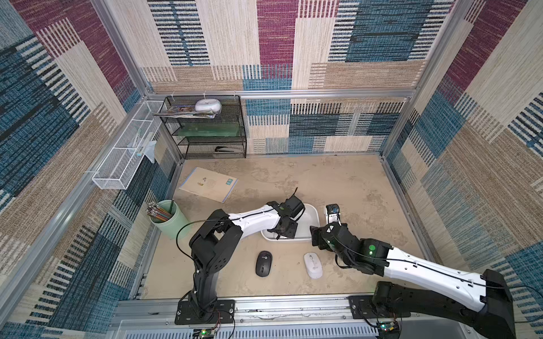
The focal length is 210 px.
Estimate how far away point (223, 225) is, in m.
0.543
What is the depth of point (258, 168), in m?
1.174
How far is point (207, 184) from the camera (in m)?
1.105
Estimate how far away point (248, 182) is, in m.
1.118
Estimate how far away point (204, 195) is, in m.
1.057
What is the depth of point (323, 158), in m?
1.215
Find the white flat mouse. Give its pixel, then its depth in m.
(313, 264), 0.822 m
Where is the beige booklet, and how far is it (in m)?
(209, 184), 1.102 m
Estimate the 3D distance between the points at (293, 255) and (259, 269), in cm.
14.7
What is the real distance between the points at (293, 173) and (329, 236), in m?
0.610
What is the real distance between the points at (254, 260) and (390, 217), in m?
0.642
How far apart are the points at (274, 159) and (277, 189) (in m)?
0.212
